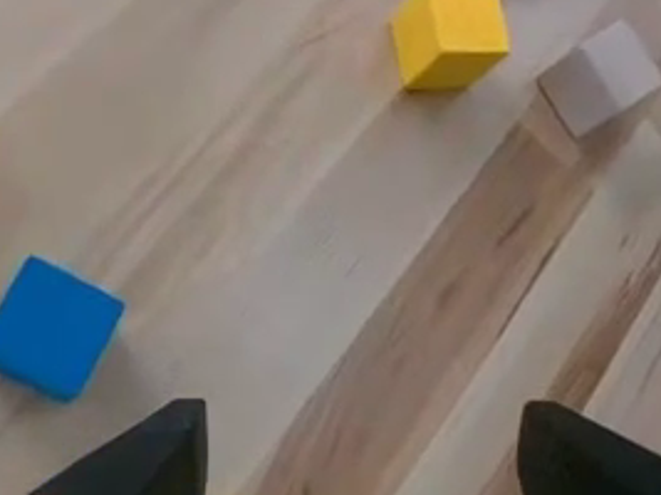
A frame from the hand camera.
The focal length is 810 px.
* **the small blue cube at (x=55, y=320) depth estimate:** 21.8 cm
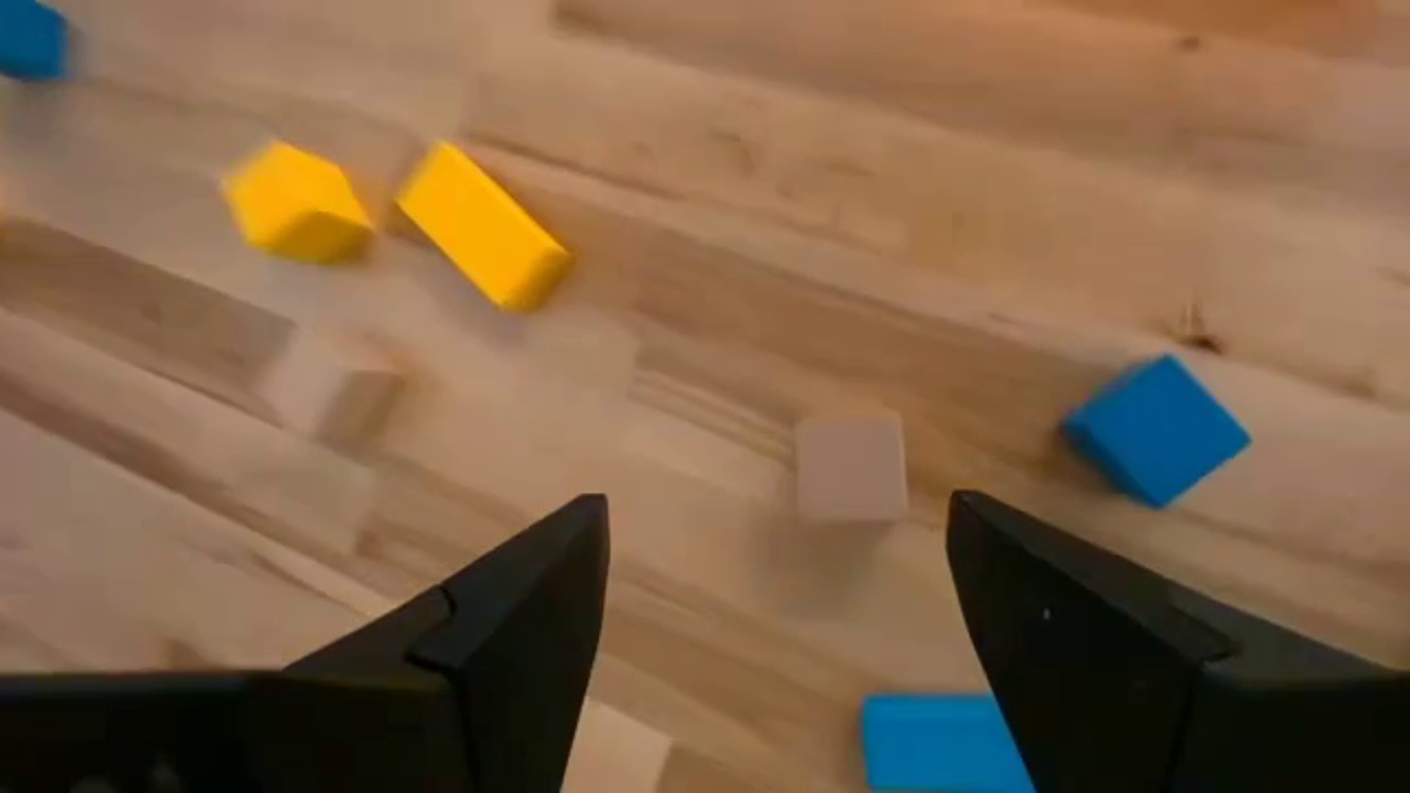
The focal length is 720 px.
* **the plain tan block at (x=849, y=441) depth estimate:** 21.9 cm
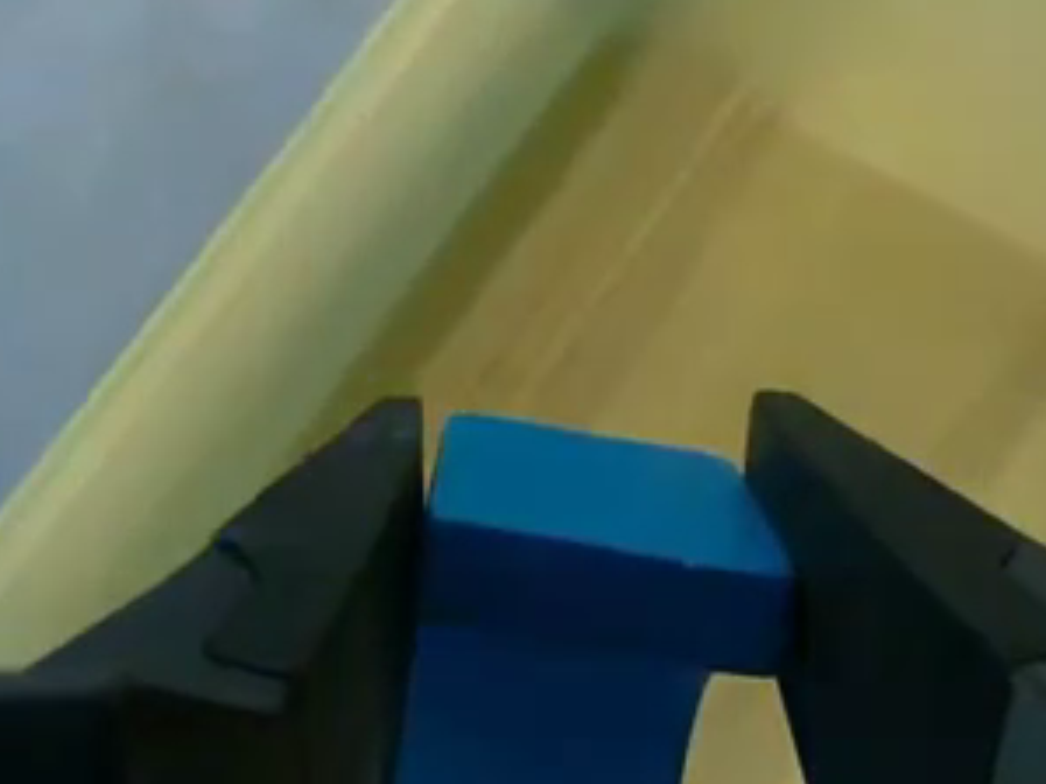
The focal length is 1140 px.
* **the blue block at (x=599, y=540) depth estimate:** 8.6 cm
